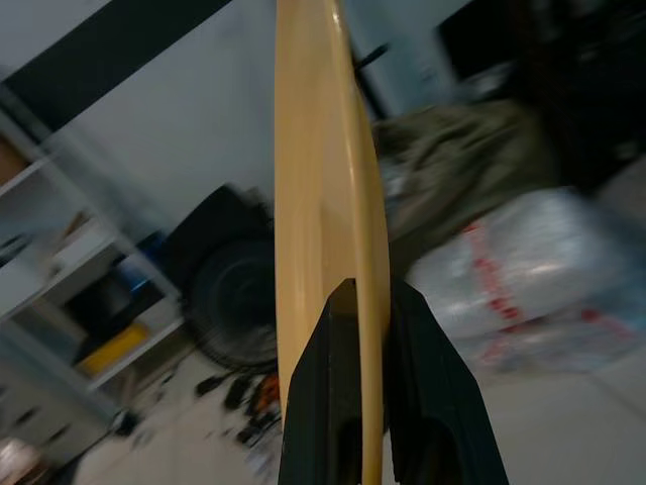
Comparing the spot at pixel 326,351 with the spot at pixel 480,354, the nearer to the camera is the spot at pixel 326,351.
The real-world distance between the spot at pixel 544,280 and the spot at pixel 527,224 is approximately 0.120m.
The depth at the spot at pixel 451,137 is 0.988m.
